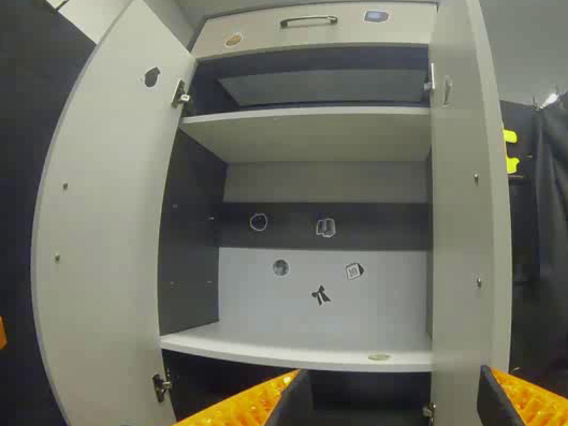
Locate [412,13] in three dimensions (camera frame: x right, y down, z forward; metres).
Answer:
(0.230, -0.492, 0.582)

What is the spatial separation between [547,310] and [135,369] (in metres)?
1.20

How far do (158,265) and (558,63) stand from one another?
182.5cm

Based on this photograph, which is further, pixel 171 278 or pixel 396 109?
pixel 171 278

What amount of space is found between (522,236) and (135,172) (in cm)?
119.6

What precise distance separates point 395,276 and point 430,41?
1.870 ft

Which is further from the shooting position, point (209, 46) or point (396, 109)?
point (209, 46)

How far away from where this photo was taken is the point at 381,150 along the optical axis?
2.364 ft

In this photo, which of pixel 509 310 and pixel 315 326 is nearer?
pixel 509 310

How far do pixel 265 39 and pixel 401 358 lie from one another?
0.72 metres

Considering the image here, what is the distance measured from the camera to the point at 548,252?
934mm

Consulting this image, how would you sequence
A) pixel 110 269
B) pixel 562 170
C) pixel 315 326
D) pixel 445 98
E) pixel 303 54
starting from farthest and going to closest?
pixel 562 170 > pixel 315 326 > pixel 303 54 > pixel 110 269 > pixel 445 98

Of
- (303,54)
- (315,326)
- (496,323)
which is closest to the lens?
(496,323)

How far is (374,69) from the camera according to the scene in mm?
655

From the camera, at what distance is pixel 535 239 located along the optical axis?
98.1 centimetres

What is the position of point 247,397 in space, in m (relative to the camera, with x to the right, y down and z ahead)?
(-0.020, 0.081, 0.119)

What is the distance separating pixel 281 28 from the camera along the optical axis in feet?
2.10

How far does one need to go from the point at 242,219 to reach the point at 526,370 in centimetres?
107.3

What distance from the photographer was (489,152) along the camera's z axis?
21.5 centimetres

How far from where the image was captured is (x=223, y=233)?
858mm

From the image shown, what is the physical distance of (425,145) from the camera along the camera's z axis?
0.66 metres

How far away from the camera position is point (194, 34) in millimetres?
720

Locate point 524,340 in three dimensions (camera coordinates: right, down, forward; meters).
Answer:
(0.782, 0.503, 0.873)
